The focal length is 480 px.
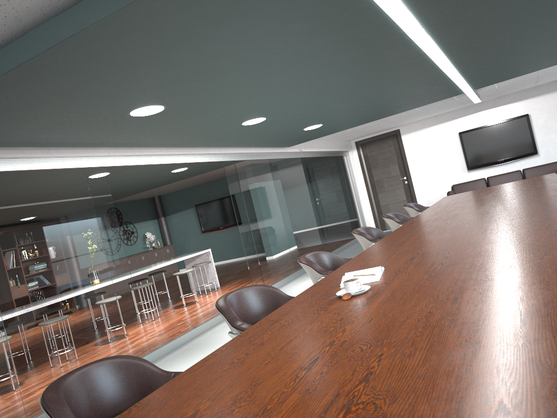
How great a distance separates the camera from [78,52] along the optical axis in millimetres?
2201

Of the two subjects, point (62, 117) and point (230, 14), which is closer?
point (230, 14)

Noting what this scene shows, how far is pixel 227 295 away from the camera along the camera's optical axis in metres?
2.43

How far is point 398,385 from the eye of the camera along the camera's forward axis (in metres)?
1.02

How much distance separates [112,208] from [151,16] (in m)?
2.78

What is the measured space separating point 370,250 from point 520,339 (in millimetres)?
2096

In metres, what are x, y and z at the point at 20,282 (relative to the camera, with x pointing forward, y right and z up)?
(3.54, -1.90, -0.54)

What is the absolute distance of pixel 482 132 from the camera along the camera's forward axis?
9.68 meters

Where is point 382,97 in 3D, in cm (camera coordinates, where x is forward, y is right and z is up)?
(534, 115, 124)

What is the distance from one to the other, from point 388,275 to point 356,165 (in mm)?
8973

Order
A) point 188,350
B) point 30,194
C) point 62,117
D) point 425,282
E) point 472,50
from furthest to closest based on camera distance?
point 188,350, point 472,50, point 30,194, point 62,117, point 425,282

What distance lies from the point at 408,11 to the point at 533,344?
7.21 ft

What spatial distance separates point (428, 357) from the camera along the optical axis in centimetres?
113

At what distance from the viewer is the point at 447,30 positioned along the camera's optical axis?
3322 millimetres

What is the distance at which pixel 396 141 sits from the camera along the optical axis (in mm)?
10620

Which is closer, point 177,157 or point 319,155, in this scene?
point 177,157

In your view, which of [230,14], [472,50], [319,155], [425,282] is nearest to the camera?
[425,282]

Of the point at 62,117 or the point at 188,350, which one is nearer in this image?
the point at 62,117

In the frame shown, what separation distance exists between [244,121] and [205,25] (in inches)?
99.1

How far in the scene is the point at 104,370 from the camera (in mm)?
1667

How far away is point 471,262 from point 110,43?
1.86m

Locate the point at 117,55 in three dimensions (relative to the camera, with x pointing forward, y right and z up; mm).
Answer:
(2353, -784, 747)

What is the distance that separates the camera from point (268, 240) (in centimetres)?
691
